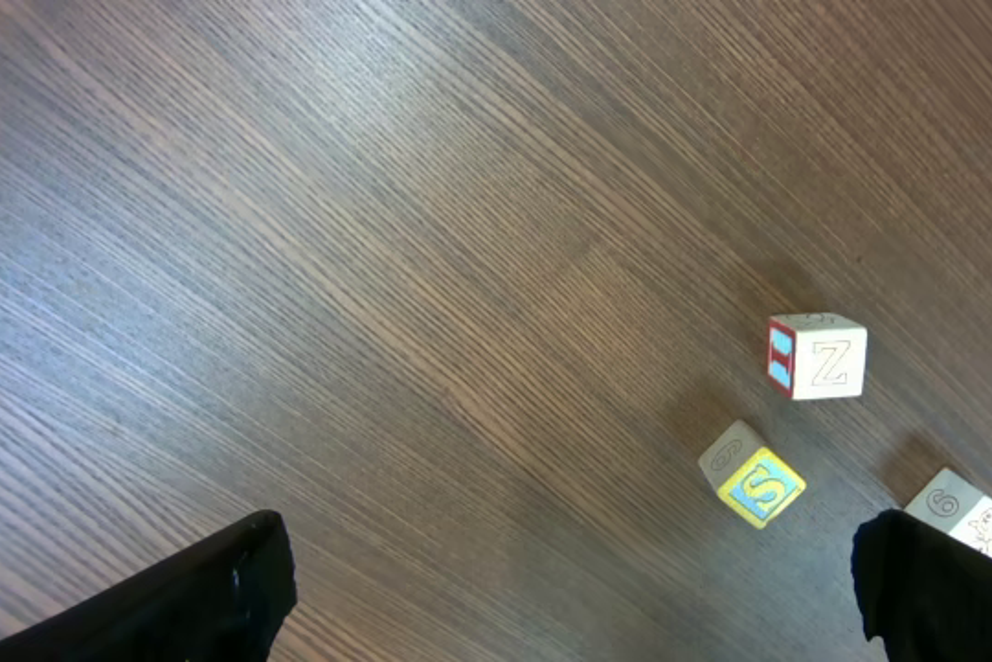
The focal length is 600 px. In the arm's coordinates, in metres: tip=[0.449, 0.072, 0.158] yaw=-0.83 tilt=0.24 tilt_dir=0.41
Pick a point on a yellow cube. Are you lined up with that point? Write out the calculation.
Yellow cube: pixel (757, 482)
Where the gripper would land: (549, 321)
Error right in the image ≈ 0.087 m
Error up in the image ≈ -0.063 m
Image right, in the arm's axes = (cos(yaw), sin(yaw)) = (cos(-0.83), sin(-0.83)) = (0.675, -0.738)
Image up, in the arm's axes = (-sin(yaw), cos(yaw)) = (0.738, 0.675)
Move = error right × image right + error up × image up = 0.087 × (0.675, -0.738) + (-0.063) × (0.738, 0.675) = (0.012, -0.107) m
New position = tip + move = (0.449, 0.072) + (0.012, -0.107) = (0.461, -0.035) m
Length of the move = √(0.012² + (-0.107)²) = 0.108 m
Lined up (within 0.02 m)? 0.108 ≥ 0.02, so no
